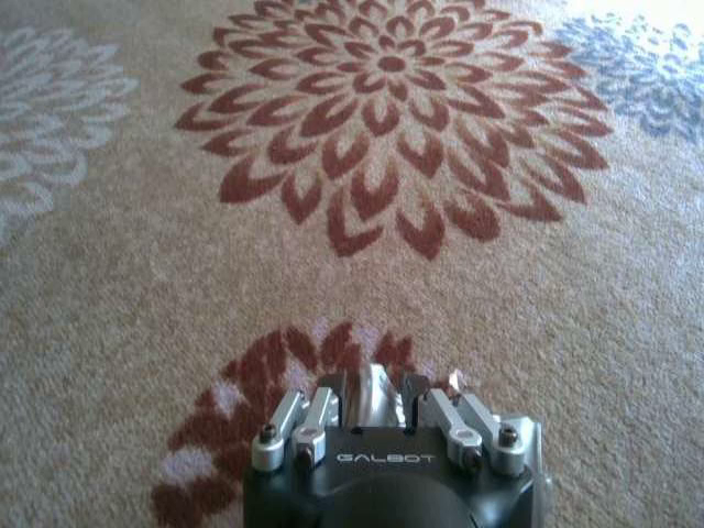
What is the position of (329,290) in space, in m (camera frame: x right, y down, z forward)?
(-0.023, 0.014, 0.298)

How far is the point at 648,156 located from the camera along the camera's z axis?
40.7 centimetres

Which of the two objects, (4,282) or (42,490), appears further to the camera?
(4,282)

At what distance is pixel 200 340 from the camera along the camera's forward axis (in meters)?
0.271

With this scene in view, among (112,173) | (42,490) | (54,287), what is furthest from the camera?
(112,173)

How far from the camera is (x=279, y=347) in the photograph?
0.270 metres

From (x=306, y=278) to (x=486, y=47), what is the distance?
0.434 metres

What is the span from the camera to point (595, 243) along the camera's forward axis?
1.095 ft

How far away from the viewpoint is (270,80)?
48.3 cm

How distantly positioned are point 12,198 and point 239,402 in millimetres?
297

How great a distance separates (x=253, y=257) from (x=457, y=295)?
17.6 centimetres

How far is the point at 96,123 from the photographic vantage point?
41.9 cm

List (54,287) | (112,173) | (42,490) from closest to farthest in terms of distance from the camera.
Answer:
(42,490)
(54,287)
(112,173)

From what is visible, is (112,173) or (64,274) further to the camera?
(112,173)

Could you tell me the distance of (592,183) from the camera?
1.246 ft

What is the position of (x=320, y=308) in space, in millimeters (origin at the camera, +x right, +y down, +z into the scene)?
(-29, 25, 289)

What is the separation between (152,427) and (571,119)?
0.504 meters

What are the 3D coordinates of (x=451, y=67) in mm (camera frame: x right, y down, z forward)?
(136, -215, 511)

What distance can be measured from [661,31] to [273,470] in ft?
2.613

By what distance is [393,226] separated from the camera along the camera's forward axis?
1.116ft

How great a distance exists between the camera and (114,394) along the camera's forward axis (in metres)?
0.246

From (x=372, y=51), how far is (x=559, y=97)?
26.4 centimetres
